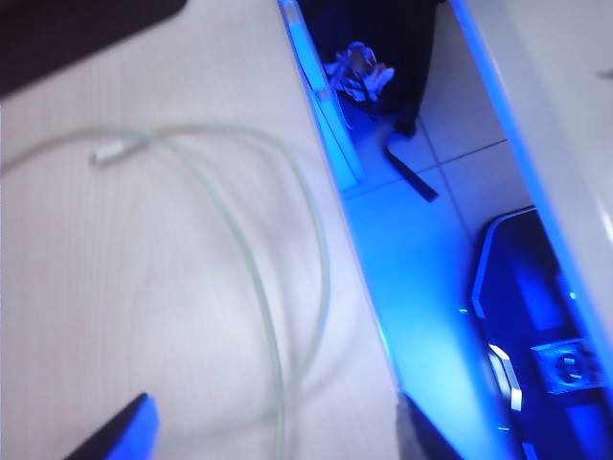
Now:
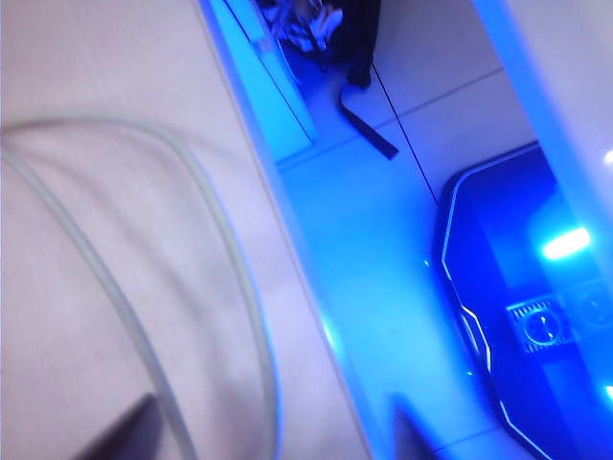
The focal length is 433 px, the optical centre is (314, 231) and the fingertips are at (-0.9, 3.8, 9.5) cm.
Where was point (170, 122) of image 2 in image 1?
[273, 133]
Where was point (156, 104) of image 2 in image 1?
[264, 122]
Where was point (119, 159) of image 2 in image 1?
[238, 156]
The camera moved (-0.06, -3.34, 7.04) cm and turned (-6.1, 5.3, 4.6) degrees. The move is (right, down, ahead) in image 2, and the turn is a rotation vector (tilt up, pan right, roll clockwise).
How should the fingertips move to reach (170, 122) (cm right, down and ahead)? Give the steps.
In image 1: (273, 133)
Lens distortion: small
With the camera's turn undone = (273, 133) rotated by (6.1, -5.3, -4.6) degrees = (220, 87)
Parallax in x = 220 - 170 = 50 px
Pixels from centre = 220 - 314 = -94 px
Depth = (focal length × move right - pixels from centre × move ahead) / parallax = (433 × (-0.06) - (-94) × 7.04) / 50 = (-25.98 - (-661.76)) / 50 = 635.78 / 50 = 12.7 cm
Right of the camera = (x - centre x) × depth / focal length = (170 - 314) × 12.7 / 433 = -4.2 cm
Down from the camera = (y - centre y) × depth / focal length = (122 - 231) × 12.7 / 433 = -3.2 cm
From the fingertips = (right, down, depth) - fingertips = (-4.2, -3.2, 12.7) - (-0.9, 3.8, 9.5) = (-3.3, -7.0, 3.2) cm
Would closing now pinch that exact spot? no
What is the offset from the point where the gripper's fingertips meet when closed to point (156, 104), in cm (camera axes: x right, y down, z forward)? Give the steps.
In image 1: (264, 122)
Lens distortion: small
With the camera's turn undone = (264, 122) rotated by (6.1, -5.3, -4.6) degrees = (209, 76)
Parallax in x = 209 - 156 = 53 px
Pixels from centre = 209 - 314 = -105 px
Depth = (focal length × move right - pixels from centre × move ahead) / parallax = (433 × (-0.06) - (-105) × 7.04) / 53 = (-25.98 - (-739.2)) / 53 = 713.22 / 53 = 13.5 cm
Right of the camera = (x - centre x) × depth / focal length = (156 - 314) × 13.5 / 433 = -4.9 cm
Down from the camera = (y - centre y) × depth / focal length = (104 - 231) × 13.5 / 433 = -4.0 cm
From the fingertips = (right, down, depth) - fingertips = (-4.9, -4.0, 13.5) - (-0.9, 3.8, 9.5) = (-4.0, -7.8, 4.0) cm
Would closing now pinch that exact spot? no
